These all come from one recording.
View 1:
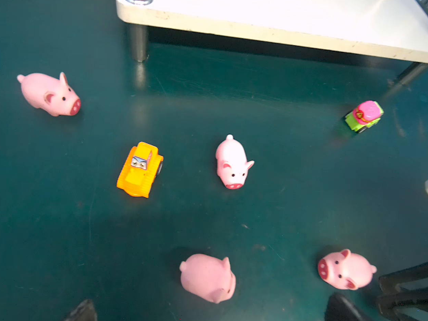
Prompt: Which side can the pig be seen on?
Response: left

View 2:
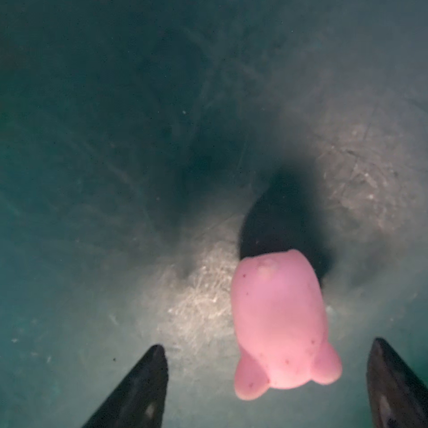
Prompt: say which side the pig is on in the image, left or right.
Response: right

